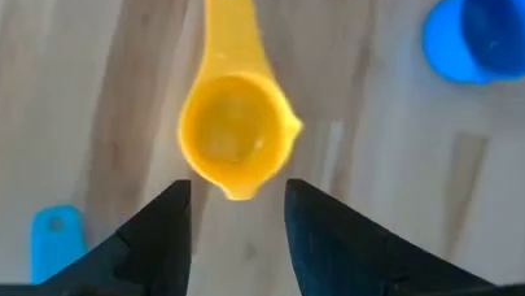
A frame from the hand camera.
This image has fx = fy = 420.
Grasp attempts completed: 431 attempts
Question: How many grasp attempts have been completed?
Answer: A total of 431 grasp attempts have been completed.

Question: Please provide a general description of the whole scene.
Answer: A yellow scoop-like utensil with a round bowl and pointed spouts lies between the dark jaws of a gripper. A blue, rounded object is partly visible at the upper right, and the end of a lighter blue item with a small hole appears at the lower left. The image is somewhat blurry.

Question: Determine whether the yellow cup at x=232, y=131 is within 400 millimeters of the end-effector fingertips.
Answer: Yes

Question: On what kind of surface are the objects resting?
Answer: A light wood-look surface.

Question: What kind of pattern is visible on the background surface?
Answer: Wood-grain planks in varying tones.

